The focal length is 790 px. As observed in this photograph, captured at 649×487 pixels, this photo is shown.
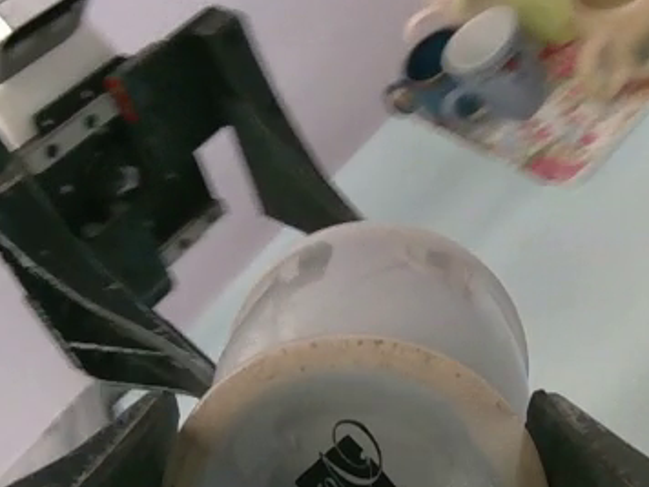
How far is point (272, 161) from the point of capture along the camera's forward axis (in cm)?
35.6

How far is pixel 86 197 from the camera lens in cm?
33.7

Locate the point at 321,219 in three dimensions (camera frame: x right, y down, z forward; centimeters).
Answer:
(-0.1, -1.0, 35.5)

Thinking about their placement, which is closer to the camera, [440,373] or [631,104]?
[440,373]

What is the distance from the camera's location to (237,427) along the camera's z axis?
0.384 ft

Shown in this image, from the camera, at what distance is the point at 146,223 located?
0.349 meters

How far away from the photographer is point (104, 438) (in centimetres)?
11.4

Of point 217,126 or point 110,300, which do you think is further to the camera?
point 217,126

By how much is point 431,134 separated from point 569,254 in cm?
26.1

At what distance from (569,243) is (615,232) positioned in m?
0.037

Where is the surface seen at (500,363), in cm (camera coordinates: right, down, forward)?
(2.8, 1.9, 12.4)

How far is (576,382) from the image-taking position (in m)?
0.536

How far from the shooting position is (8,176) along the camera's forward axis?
0.289m

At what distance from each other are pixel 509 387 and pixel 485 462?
1.4cm

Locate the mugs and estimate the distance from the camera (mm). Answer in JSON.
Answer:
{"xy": [533, 0], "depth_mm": 710}

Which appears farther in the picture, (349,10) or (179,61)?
(349,10)

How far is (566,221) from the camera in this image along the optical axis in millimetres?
631

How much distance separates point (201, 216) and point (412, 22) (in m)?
0.510
